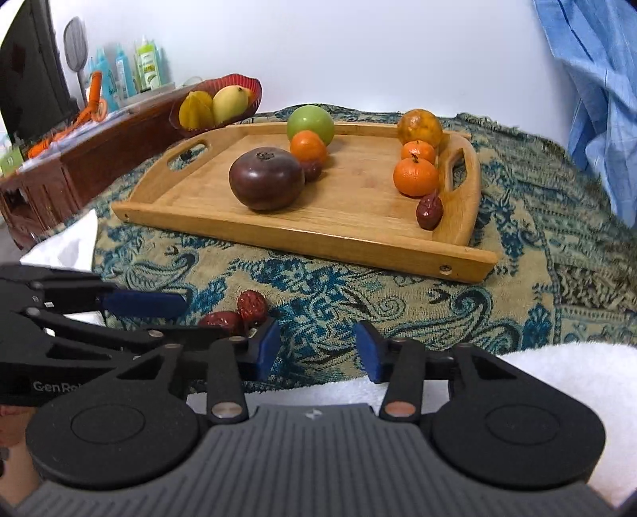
Operator: Would denying that the red date seen at <251, 304> is to the left of the orange seen at <414, 175> be a mistake?
Robot: Yes.
Operator: In a left-right mirrored copy of the photo, which side of the orange seen at <414, 175> is the red date seen at <251, 304> on, left or right?
Robot: Right.
Operator: Scanning upward from the bottom edge of the image, which of the red date seen at <251, 304> or the dark purple fruit seen at <266, 176> do you hit last?
Robot: The dark purple fruit.
